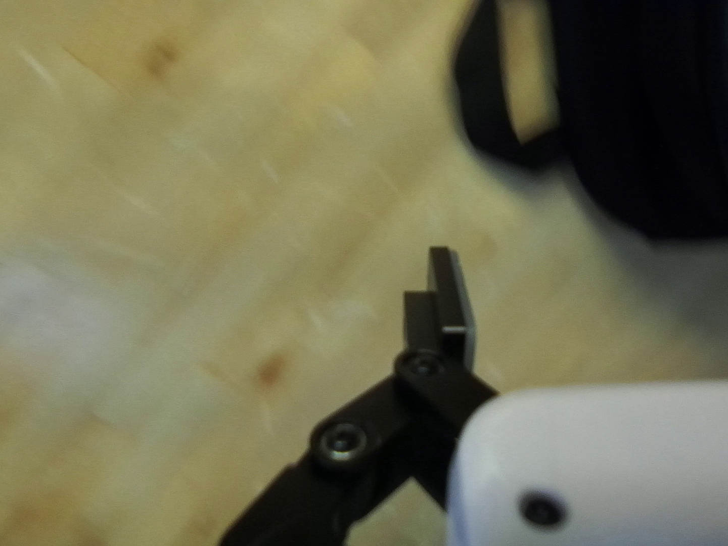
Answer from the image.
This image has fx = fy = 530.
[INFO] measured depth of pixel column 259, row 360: 0.29 meters.
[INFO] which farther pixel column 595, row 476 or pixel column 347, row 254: Pixel column 347, row 254.
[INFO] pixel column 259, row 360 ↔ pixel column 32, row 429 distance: 0.12 meters.
